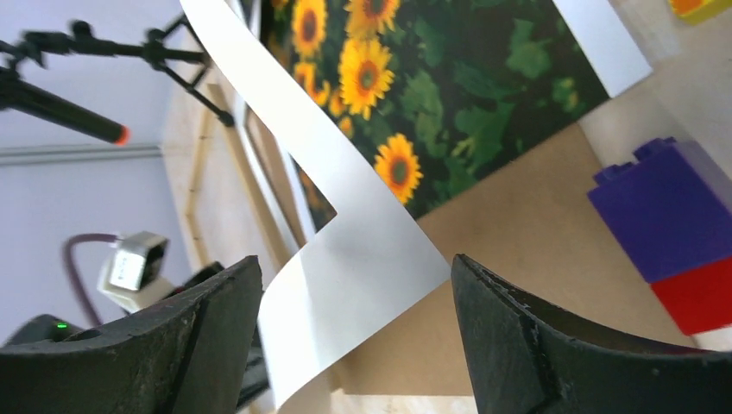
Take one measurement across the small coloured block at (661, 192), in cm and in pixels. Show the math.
Actual size ≈ 4.5 cm
Endpoints: (636, 150), (706, 264)
Apparent size = √((706 - 636)² + (264 - 150)²) = 134 px
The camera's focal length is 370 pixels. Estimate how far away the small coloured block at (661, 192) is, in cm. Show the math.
Distance from the camera = focal length × actual size / apparent size = 370 × 4.5 / 134 = 12.4 cm
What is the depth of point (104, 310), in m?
0.789
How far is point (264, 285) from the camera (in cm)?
51.2
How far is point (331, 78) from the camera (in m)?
0.314
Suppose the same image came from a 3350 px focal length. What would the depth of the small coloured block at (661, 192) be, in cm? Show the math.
Distance from the camera = focal length × actual size / apparent size = 3350 × 4.5 / 134 = 112.5 cm
